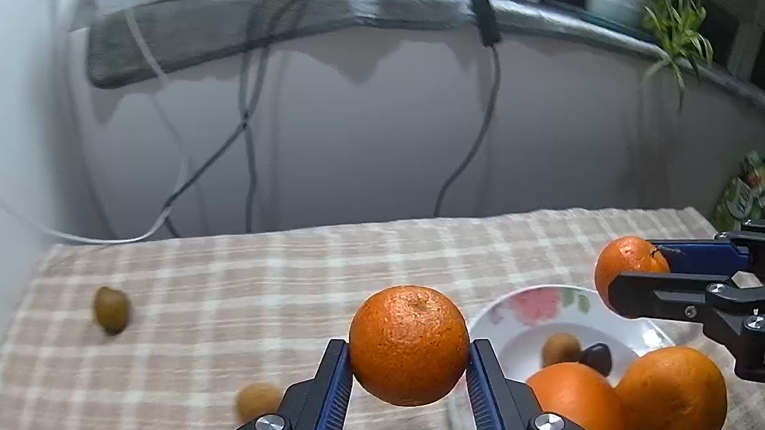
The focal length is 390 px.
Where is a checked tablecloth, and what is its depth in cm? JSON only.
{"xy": [266, 286], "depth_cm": 27.6}
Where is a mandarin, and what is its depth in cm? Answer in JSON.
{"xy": [410, 344], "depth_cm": 10.3}
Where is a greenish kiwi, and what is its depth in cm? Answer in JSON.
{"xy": [112, 309], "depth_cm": 21.6}
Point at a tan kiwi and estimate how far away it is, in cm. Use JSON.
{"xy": [257, 401], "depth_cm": 18.9}
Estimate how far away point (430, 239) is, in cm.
34.1
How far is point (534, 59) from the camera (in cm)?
41.9
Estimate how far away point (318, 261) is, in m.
0.30
